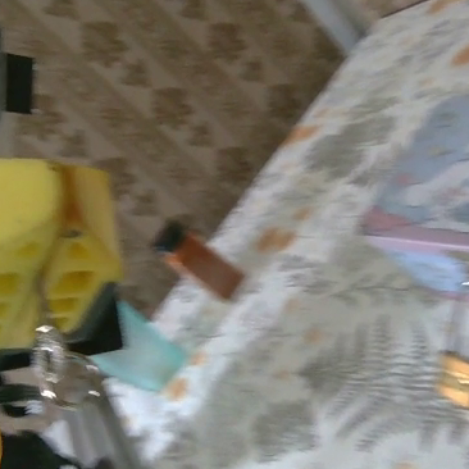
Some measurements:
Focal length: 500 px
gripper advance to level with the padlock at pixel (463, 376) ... 6.1 in.
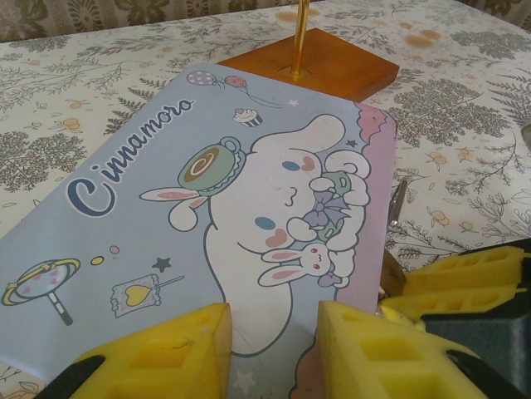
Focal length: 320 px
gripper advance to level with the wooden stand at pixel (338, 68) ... 11.4 in.
